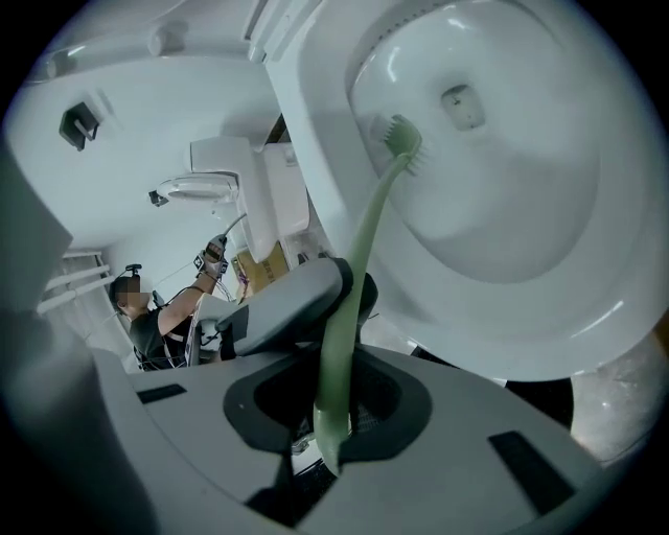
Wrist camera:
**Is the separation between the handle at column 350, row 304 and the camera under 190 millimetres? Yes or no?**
yes

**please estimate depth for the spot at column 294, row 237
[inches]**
57.3 inches

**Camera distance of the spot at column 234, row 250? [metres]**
2.546 metres

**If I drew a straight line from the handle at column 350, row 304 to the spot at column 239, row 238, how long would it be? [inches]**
93.6 inches

